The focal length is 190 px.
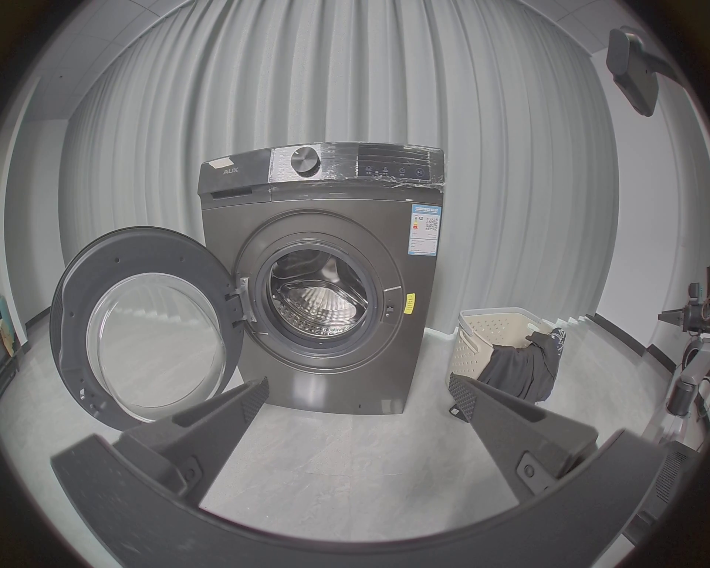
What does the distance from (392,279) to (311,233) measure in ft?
0.709

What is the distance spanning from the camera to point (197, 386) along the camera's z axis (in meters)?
0.357

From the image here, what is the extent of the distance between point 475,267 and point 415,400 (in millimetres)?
799

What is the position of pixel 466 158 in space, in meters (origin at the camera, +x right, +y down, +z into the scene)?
(0.573, -0.641, 0.791)

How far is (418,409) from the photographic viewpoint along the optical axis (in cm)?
65.5

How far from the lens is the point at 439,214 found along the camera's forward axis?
15.23 inches

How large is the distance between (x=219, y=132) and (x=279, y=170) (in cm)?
86.4

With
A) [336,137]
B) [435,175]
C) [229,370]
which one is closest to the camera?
[435,175]

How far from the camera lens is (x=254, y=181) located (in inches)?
14.43

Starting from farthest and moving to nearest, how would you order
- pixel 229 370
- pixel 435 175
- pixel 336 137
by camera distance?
pixel 336 137 → pixel 229 370 → pixel 435 175

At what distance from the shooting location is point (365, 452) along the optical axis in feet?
1.642

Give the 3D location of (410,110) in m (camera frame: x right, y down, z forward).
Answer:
(0.287, -0.879, 0.747)

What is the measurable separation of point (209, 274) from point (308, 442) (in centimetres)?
60.7

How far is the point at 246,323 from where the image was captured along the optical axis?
51.6 centimetres

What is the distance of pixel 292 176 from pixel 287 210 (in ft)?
0.240

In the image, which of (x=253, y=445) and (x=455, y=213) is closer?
(x=253, y=445)

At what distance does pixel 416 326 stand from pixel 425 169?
0.374 m

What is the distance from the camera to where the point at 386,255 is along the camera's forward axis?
0.431 m

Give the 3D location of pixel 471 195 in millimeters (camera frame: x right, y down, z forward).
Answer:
(601, -448, 837)

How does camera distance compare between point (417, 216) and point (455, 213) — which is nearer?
point (417, 216)

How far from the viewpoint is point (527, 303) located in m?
1.030

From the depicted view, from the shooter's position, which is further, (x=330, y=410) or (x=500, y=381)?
(x=330, y=410)

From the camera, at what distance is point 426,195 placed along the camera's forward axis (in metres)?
0.373
